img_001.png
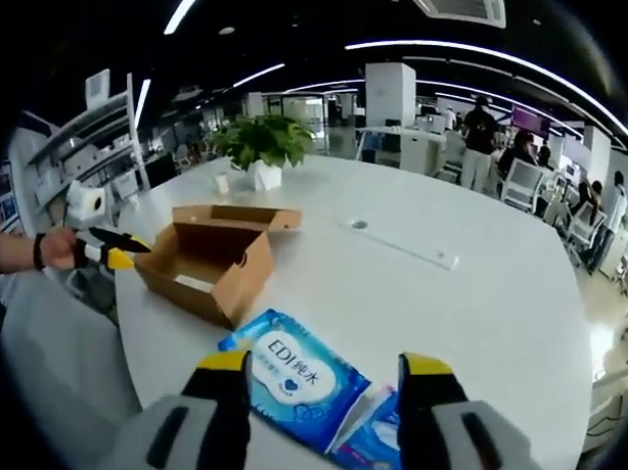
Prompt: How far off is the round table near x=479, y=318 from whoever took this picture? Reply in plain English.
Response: The range from the camera to the round table near x=479, y=318 is 25.9 centimeters.

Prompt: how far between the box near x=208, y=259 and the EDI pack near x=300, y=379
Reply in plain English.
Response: The segment joining the box near x=208, y=259 and the EDI pack near x=300, y=379 has a length of 36.8 centimeters.

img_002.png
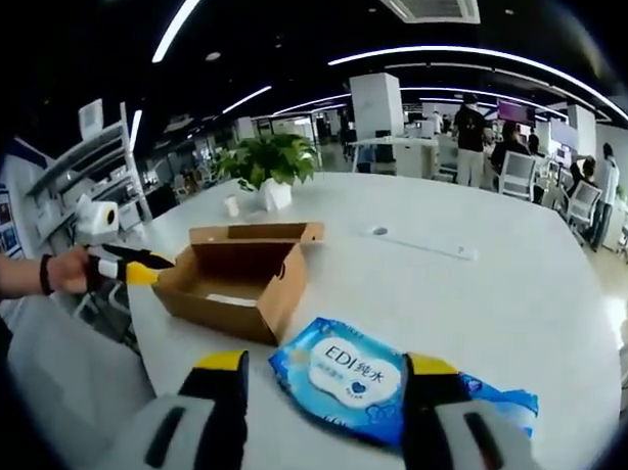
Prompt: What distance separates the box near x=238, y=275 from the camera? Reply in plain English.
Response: In this image, the depth of the box near x=238, y=275 is roughly 45.6 centimeters.

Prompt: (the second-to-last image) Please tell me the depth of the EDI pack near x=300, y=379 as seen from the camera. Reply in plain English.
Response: The EDI pack near x=300, y=379 has a depth from the camera of 19.7 centimeters.

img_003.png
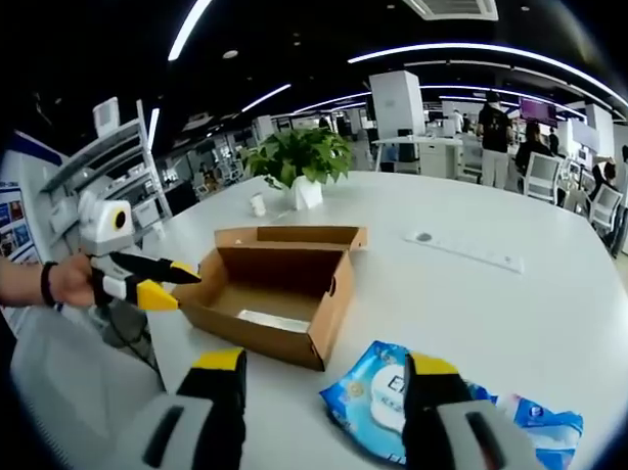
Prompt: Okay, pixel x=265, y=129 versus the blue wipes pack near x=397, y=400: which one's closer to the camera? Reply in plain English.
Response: In the comparison between pixel x=265, y=129 and the blue wipes pack near x=397, y=400, the closer to the camera is the blue wipes pack near x=397, y=400.

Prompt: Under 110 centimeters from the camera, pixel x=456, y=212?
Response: yep

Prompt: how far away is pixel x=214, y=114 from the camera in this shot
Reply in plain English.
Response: The distance between the camera and pixel x=214, y=114 comes out to 473.3 centimeters.

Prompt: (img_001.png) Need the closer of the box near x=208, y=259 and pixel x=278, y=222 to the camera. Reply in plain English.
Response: Of the two, the box near x=208, y=259 and pixel x=278, y=222, the one nearest the camera is pixel x=278, y=222.

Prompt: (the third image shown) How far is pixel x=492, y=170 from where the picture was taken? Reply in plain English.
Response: From where the picture was taken, pixel x=492, y=170 is about 184.6 centimeters away.

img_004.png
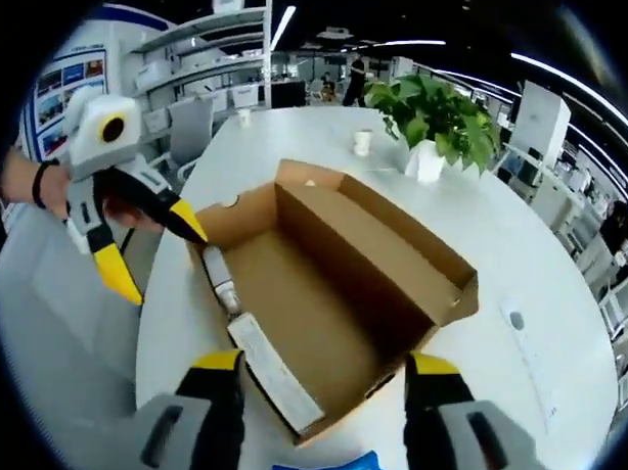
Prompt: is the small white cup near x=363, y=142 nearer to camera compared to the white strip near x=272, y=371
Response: nope

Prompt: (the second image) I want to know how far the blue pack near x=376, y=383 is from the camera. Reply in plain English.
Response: The distance between the camera and the blue pack near x=376, y=383 comes out to 17.9 centimeters.

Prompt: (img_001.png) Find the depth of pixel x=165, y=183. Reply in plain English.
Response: The image puts pixel x=165, y=183 at a depth of 137.2 centimeters.

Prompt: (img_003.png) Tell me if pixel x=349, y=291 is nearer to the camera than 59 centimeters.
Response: yep

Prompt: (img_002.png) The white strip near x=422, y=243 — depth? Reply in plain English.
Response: The white strip near x=422, y=243 has a depth from the camera of 45.4 centimeters.

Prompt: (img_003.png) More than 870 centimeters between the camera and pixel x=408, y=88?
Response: nope

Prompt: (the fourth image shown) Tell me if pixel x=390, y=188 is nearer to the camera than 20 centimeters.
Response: nope

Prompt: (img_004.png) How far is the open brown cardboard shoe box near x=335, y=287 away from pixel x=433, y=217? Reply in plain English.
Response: Straight-line distance, the open brown cardboard shoe box near x=335, y=287 to pixel x=433, y=217: 28.9 centimeters.

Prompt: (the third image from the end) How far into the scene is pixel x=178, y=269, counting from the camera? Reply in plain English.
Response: Pixel x=178, y=269 has a depth from the camera of 41.9 centimeters.

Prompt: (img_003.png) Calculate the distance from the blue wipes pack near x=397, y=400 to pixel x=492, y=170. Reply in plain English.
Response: distance from the blue wipes pack near x=397, y=400 to pixel x=492, y=170 is roughly 282.9 centimeters

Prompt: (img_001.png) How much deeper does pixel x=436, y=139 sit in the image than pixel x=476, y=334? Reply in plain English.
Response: With pixel x=476, y=334 set to zero depth, pixel x=436, y=139 sits at 225.6 centimeters.

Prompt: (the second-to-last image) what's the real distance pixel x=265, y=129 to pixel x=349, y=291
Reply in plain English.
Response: The estimated distance from pixel x=349, y=291 to pixel x=265, y=129 is 632.1 centimeters.

